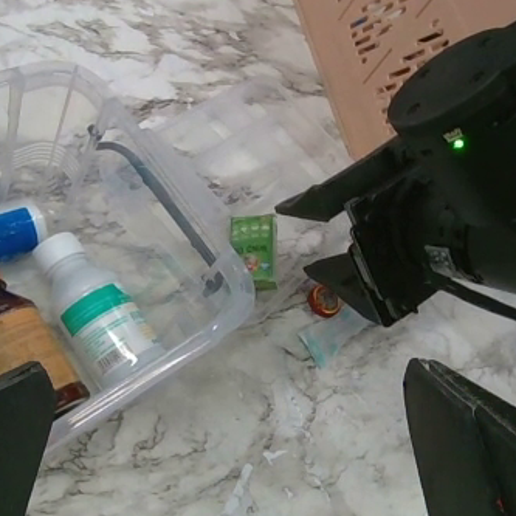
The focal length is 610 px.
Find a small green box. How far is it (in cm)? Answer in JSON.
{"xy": [253, 234], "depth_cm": 44.2}
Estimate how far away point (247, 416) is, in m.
0.402
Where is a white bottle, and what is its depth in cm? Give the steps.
Location: (115, 343)
Endpoints: (62, 324), (120, 286)
Span in pixels = √((120 − 62)² + (324 − 286)²) = 69 px
Actual span ≈ 3.8 cm
Depth = focal length × actual span ÷ span in pixels = 610 × 3.8 ÷ 69 = 33.6 cm
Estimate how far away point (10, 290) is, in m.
0.357
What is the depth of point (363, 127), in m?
0.549
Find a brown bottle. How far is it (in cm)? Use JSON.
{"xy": [5, 335], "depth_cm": 31.0}
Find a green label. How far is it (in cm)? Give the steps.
Location: (101, 301)
Endpoints: (63, 324), (121, 290)
Span in pixels = √((121 − 63)² + (324 − 290)²) = 67 px
Actual span ≈ 3.7 cm
Depth = focal length × actual span ÷ span in pixels = 610 × 3.7 ÷ 67 = 33.7 cm
